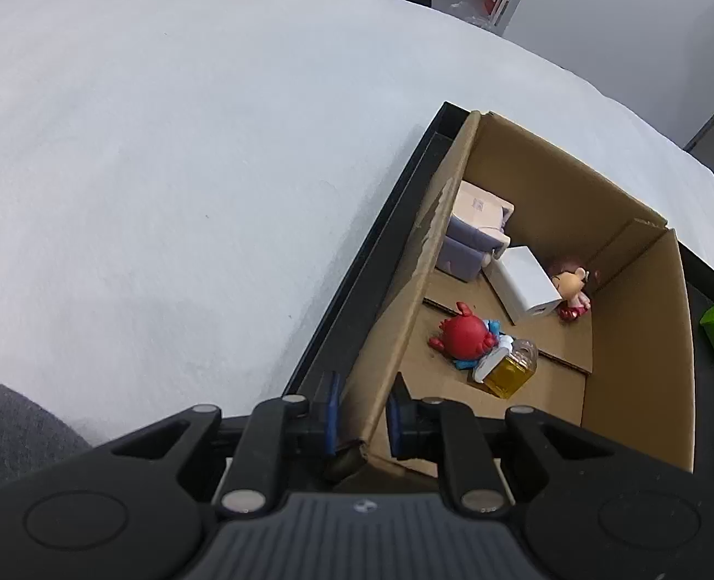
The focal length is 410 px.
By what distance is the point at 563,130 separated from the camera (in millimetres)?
392

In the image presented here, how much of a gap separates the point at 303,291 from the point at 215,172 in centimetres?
10.8

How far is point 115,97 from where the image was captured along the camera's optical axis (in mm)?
282

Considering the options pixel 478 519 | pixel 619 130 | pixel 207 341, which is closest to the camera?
pixel 478 519

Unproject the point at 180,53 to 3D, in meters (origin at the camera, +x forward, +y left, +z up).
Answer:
(0.325, 0.172, 0.228)

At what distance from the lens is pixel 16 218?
21.2 centimetres

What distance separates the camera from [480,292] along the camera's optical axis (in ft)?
0.80

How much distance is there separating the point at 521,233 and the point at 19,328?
1.041 ft

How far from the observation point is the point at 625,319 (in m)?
0.21

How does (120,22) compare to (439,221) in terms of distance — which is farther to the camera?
(120,22)

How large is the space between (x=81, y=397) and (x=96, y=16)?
1.552 ft

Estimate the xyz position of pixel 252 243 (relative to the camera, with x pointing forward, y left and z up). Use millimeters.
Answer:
(238, 62, 28)

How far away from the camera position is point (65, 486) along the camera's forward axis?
0.06 metres

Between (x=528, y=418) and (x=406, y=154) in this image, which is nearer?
(x=528, y=418)

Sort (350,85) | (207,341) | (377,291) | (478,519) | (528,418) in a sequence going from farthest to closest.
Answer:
(350,85)
(377,291)
(207,341)
(528,418)
(478,519)

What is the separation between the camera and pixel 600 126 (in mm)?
425

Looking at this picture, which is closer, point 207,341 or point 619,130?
point 207,341

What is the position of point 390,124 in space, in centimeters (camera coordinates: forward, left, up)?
(32.0, -2.7, 13.7)

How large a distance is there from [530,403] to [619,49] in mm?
1464

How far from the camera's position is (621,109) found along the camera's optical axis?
475 millimetres

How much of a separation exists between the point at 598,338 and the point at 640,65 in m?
1.43

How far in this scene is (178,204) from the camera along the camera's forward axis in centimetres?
24.1

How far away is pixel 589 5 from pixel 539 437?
149.8 cm
